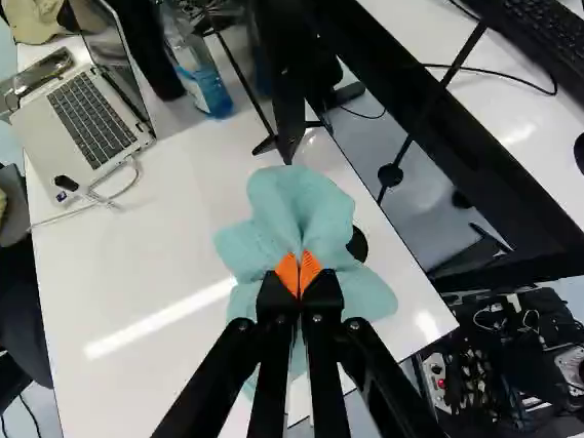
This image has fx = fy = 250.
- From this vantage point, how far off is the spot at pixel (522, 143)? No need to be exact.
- 27 centimeters.
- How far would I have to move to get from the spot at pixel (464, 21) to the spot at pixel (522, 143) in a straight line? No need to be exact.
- 21 centimeters.
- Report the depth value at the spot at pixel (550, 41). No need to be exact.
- 28 centimeters.
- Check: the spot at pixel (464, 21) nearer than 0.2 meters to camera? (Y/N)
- N.
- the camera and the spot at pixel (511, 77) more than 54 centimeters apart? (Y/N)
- N.
